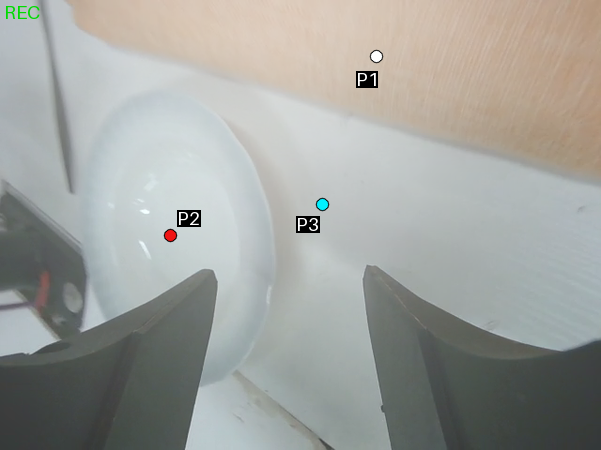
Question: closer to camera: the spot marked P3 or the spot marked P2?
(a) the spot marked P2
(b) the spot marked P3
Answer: (b)

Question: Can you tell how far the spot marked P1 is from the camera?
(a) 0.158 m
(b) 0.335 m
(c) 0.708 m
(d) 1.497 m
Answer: (a)

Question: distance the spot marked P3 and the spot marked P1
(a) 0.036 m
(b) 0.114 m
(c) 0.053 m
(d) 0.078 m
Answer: (d)

